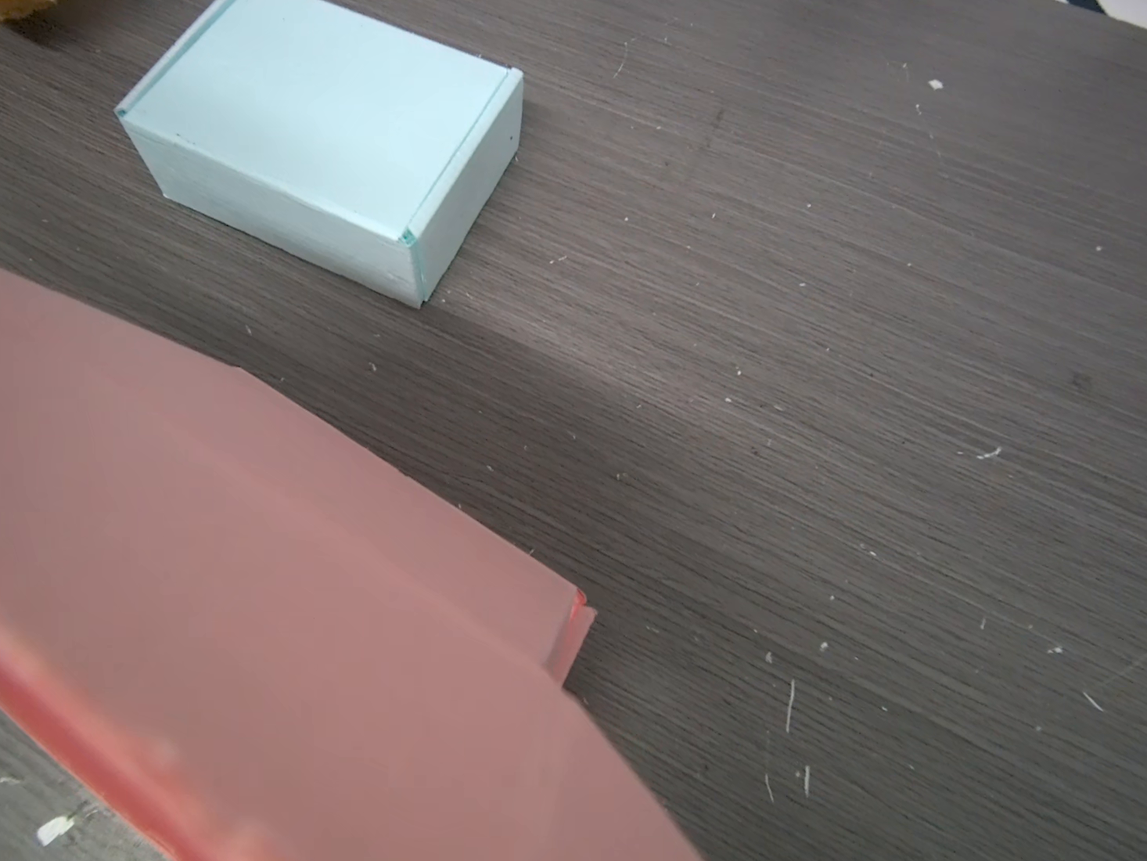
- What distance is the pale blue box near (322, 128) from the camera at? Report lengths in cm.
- 22.8 centimetres.
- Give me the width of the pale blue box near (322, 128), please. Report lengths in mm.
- 111 millimetres.
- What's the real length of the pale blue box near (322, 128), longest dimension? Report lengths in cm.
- 15.9 centimetres.
